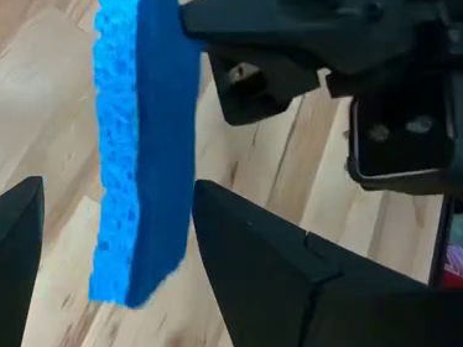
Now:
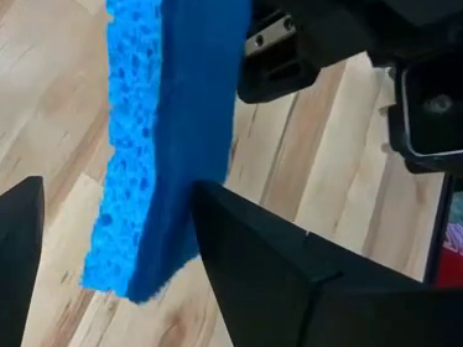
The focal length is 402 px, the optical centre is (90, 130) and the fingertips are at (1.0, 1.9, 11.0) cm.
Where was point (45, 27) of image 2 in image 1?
[50, 53]
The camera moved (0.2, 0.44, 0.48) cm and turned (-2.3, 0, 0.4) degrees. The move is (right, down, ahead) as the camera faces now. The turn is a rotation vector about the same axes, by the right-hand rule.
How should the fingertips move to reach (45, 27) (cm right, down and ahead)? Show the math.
In image 1: (50, 53)
Lens distortion: small
Corrected for the turn = (50, 53) rotated by (2.3, 0, -0.4) degrees = (49, 36)
Disparity in y = 36 - 27 = 9 px, too small to triangulate
Depth ≈ 24.2 cm
Right of the camera = (x - centre x) × depth / focal length = (45 - 90) × 24.2 / 402 = -2.7 cm
Down from the camera = (y - centre y) × depth / focal length = (27 - 130) × 24.2 / 402 = -6.2 cm
From the fingertips = (right, down, depth) - fingertips = (-2.7, -6.2, 24.2) - (1.0, 1.9, 11.0) = (-3.7, -8.1, 13.2) cm
Between the fingers? no
